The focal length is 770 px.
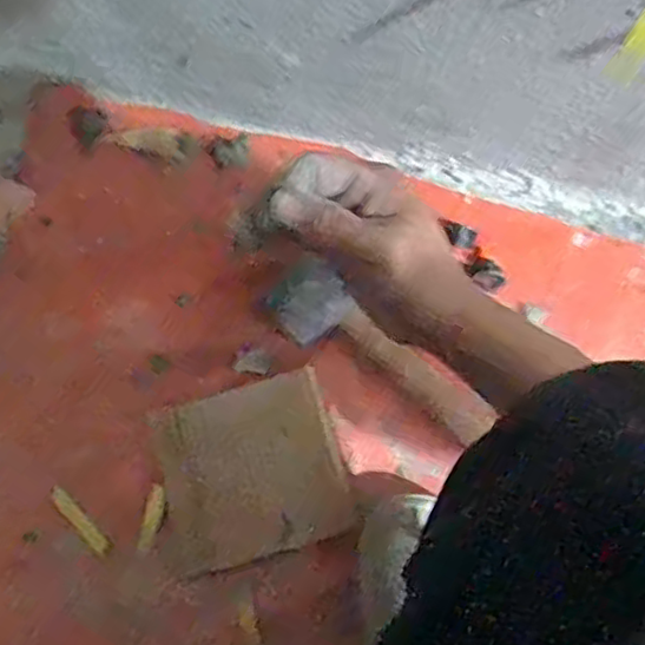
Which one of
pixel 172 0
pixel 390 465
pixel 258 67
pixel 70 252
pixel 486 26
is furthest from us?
pixel 70 252

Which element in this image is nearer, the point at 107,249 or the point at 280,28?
the point at 280,28

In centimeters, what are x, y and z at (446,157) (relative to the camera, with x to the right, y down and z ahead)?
(11.0, -14.7, 68.9)

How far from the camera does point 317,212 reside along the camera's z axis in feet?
1.239

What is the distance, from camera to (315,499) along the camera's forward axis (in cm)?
66.4

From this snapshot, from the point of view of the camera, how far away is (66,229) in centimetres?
74.4

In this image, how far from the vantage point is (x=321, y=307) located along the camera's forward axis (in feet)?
2.127

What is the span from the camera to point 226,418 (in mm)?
679

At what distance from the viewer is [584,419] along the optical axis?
0.340m

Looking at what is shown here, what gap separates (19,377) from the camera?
2.196 feet

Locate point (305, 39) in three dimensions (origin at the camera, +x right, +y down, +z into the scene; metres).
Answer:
(-0.012, -0.204, 0.561)

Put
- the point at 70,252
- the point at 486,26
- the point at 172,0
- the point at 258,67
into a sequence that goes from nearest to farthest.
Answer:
the point at 486,26 → the point at 172,0 → the point at 258,67 → the point at 70,252

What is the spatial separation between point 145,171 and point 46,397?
230mm

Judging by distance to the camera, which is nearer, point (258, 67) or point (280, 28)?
point (280, 28)

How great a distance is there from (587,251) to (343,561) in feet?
1.169

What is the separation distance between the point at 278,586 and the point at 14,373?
29.3cm

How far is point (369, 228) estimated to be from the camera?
38.4 centimetres

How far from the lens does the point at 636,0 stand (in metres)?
0.434

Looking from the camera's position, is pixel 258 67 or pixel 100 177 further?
pixel 100 177

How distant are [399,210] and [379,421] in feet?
1.038

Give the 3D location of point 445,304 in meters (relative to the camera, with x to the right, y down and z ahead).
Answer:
(0.063, -0.009, 0.398)

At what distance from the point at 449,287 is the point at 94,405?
39.4 centimetres

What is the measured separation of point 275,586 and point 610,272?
0.412 m
